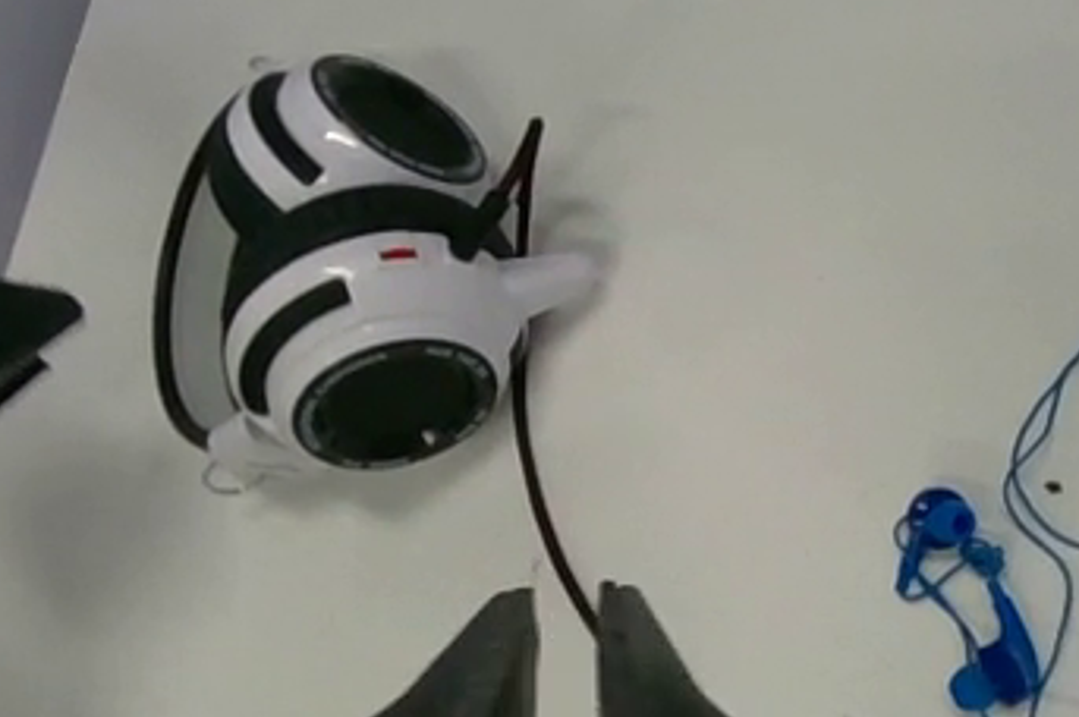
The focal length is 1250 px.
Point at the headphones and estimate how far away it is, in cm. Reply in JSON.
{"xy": [347, 297], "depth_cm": 36.5}
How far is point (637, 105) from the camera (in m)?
0.427
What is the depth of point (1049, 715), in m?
0.306
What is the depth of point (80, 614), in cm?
57.3
